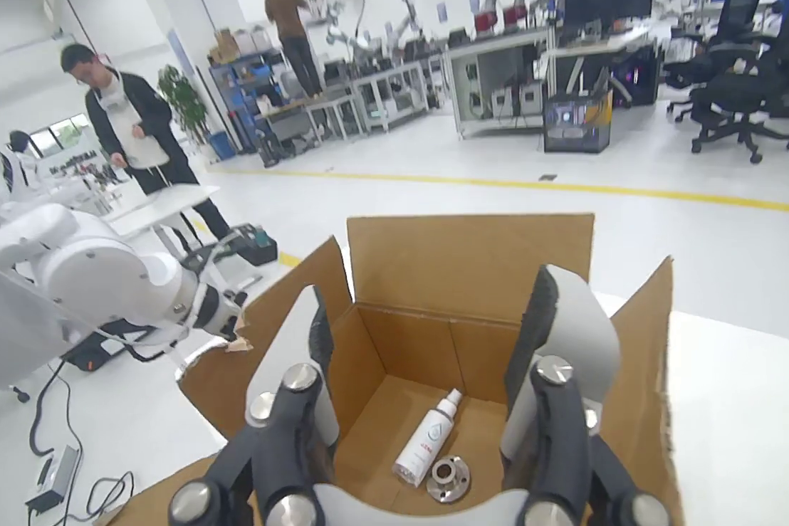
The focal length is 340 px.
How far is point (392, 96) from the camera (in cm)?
473.8
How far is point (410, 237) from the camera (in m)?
0.443
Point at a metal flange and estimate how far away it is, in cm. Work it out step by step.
Pixel: (446, 479)
Edges: (432, 497), (465, 463)
Span in the image = sqrt((465 - 432)^2 + (497 - 463)^2) = 47 px
Physical span ≈ 5.5 cm
Distance = focal length * physical span / span in the image = 340 * 5.5 / 47 = 39.8 cm
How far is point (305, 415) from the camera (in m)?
0.080
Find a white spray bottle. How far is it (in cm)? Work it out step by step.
Pixel: (427, 438)
Edges: (403, 479), (460, 392)
Span in the image = sqrt((460 - 403)^2 + (479 - 392)^2) = 104 px
Physical span ≈ 13.7 cm
Distance = focal length * physical span / span in the image = 340 * 13.7 / 104 = 44.8 cm
